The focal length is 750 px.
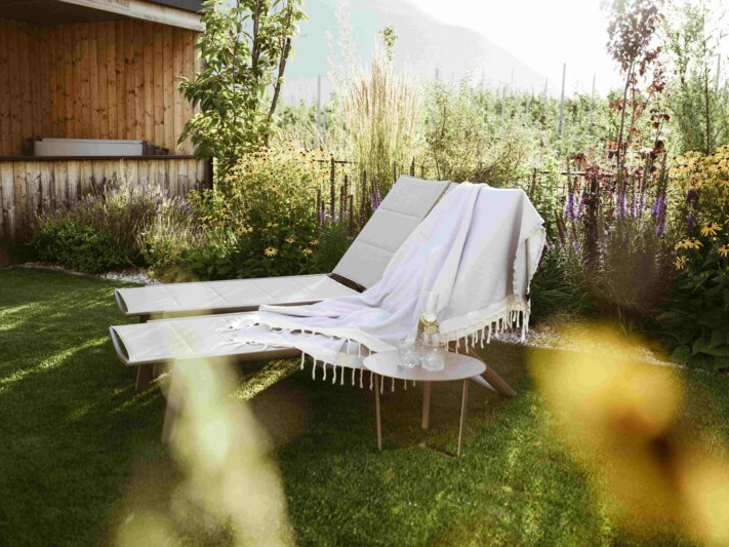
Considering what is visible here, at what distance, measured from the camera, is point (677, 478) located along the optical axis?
264 centimetres

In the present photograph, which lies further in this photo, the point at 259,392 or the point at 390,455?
the point at 259,392

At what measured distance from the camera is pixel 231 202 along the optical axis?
625cm

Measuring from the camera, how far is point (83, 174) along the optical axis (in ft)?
22.9

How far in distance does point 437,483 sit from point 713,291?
2.13m

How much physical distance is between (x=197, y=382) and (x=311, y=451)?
56 centimetres

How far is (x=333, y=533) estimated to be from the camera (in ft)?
7.35

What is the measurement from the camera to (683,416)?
320 centimetres

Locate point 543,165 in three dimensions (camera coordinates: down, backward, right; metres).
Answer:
(-0.91, -6.37, 1.51)

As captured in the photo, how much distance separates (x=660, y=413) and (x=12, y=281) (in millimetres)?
4743

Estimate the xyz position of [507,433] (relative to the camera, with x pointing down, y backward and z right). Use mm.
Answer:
(638, -3007, 568)

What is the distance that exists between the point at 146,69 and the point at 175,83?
0.51 meters

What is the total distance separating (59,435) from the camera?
2.86m

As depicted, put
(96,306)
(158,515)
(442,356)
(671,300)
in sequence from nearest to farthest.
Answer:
(158,515), (442,356), (671,300), (96,306)

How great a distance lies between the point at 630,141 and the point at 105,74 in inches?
251

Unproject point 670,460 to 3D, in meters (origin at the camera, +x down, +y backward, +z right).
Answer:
(0.69, -2.79, 1.13)

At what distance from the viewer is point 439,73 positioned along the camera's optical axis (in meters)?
7.44

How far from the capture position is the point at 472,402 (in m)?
3.35

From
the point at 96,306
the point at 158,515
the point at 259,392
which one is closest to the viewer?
the point at 158,515

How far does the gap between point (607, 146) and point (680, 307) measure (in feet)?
5.79

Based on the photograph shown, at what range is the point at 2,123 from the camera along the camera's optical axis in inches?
354

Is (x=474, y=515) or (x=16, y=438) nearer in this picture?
(x=474, y=515)

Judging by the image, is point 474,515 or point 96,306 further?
point 96,306
